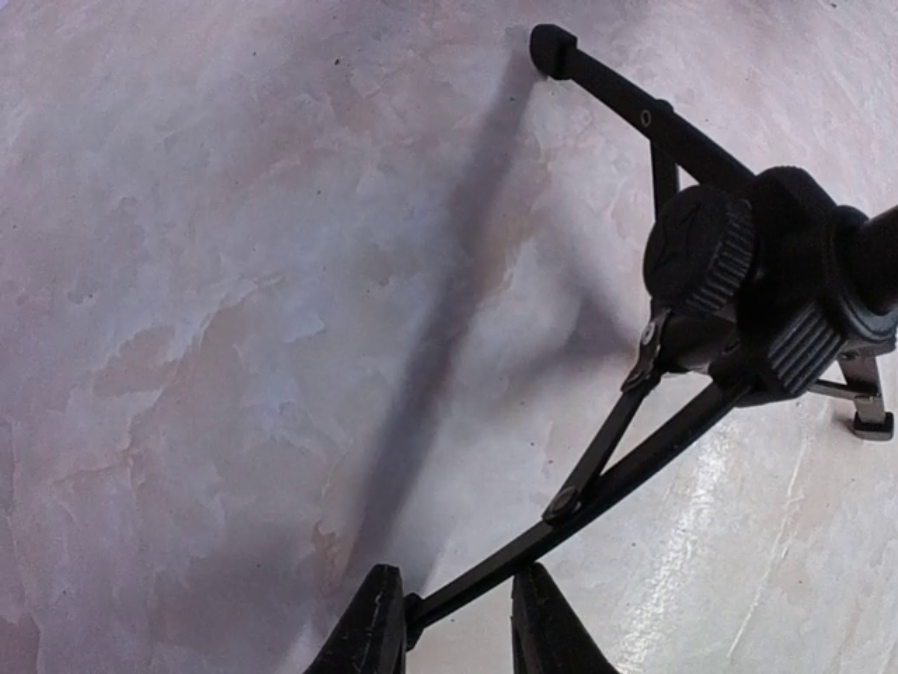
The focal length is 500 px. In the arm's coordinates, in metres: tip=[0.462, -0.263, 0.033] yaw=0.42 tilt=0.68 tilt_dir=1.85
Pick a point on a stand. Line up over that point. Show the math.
Stand: pixel (765, 291)
Spot straight below the gripper: (455, 581)
Offset right in the picture: about 0.050 m
Offset up in the picture: about 0.051 m
Picture right, in the arm's axes = (cos(yaw), sin(yaw)) = (cos(0.42), sin(0.42)) = (0.913, 0.408)
Picture up, in the arm's axes = (-sin(yaw), cos(yaw)) = (-0.408, 0.913)
Move = offset right * picture right + offset up * picture up = 0.050 * (0.913, 0.408) + 0.051 * (-0.408, 0.913) = (0.025, 0.067) m
New position = tip + move = (0.462, -0.263) + (0.025, 0.067) = (0.487, -0.196) m
Length of the move = sqrt(0.025^2 + 0.067^2) = 0.072 m
Already lined up (within 0.02 m)? 0.072 >= 0.02, so no
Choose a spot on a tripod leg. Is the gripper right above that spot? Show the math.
Tripod leg: pixel (874, 424)
Spot straight below the gripper: (455, 581)
Offset right in the picture: about 0.155 m
Offset up in the picture: about 0.023 m
Picture right, in the arm's axes = (cos(yaw), sin(yaw)) = (cos(0.42), sin(0.42)) = (0.913, 0.408)
Picture up, in the arm's axes = (-sin(yaw), cos(yaw)) = (-0.408, 0.913)
Move = offset right * picture right + offset up * picture up = 0.155 * (0.913, 0.408) + 0.023 * (-0.408, 0.913) = (0.132, 0.084) m
New position = tip + move = (0.462, -0.263) + (0.132, 0.084) = (0.594, -0.179) m
Length of the move = sqrt(0.132^2 + 0.084^2) = 0.156 m
Lined up (within 0.02 m)? 0.156 >= 0.02, so no
